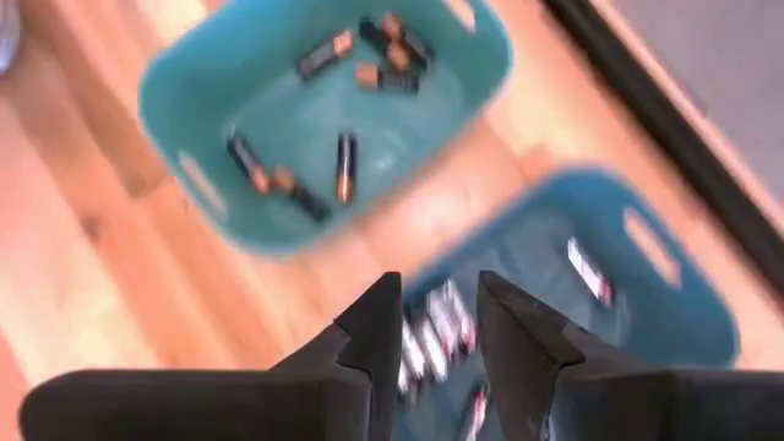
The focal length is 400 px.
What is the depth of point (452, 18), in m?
0.27
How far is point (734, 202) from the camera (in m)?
0.28
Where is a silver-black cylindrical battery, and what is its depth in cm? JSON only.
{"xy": [412, 354], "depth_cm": 27.5}
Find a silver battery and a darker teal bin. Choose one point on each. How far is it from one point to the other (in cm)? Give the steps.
Silver battery: at (425, 331), depth: about 27.7 cm
Darker teal bin: at (668, 324), depth: about 24.7 cm
Difference across the image: about 15.1 cm
Depth difference = 27.7 - 24.7 = 3.0 cm
Total distance = sqrt(difference across the image^2 + depth difference^2) = sqrt(15.1^2 + 3.0^2) = 15.4 cm
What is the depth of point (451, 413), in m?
0.28
